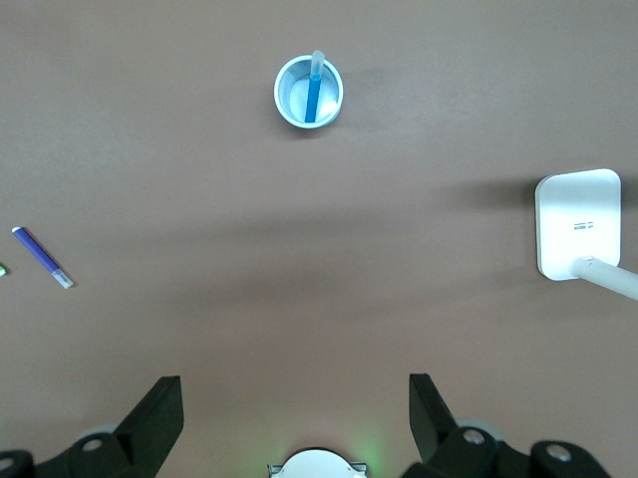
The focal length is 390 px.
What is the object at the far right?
It is a flat white device with rounded corners and a white arm or stand attached.
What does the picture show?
A plain grey-brown surface seen from above, with a light cup holding a blue marker, another marker on the left, a white device on the right, and black gripper fingers at the bottom.
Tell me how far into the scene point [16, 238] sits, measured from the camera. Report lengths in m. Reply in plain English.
Estimated at 0.669 m.
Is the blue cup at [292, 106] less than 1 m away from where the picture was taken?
yes
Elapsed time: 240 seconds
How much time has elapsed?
240 seconds
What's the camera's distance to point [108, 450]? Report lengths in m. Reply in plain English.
It's 0.101 m away.
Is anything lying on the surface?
Yes, a few objects are.
